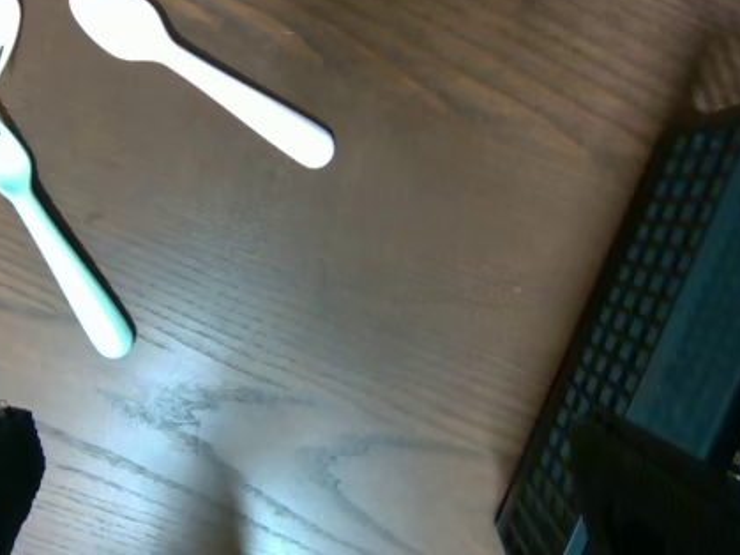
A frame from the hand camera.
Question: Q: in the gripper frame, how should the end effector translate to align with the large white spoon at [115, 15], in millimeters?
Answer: left by 98 millimeters / up by 45 millimeters

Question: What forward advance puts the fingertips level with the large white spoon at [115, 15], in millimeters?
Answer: 257 millimeters

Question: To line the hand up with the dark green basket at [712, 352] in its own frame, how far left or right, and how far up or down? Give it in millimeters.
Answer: right by 239 millimeters / down by 131 millimeters

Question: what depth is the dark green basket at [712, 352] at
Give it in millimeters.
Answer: 327 millimeters

